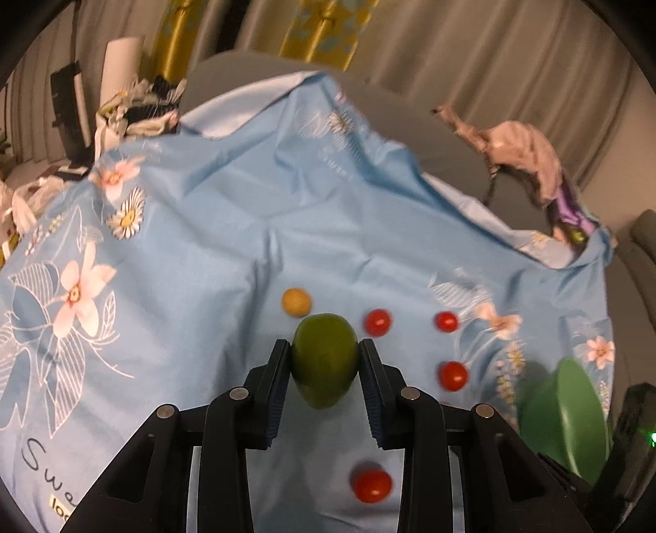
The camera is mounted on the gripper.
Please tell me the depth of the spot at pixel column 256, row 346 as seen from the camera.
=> 7.6 inches
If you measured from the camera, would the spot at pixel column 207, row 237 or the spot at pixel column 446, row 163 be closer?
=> the spot at pixel column 207, row 237
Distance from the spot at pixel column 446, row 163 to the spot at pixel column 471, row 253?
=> 8.3 inches
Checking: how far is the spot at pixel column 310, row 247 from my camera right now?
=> 10.1 inches
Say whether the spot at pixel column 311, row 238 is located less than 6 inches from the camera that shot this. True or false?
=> false
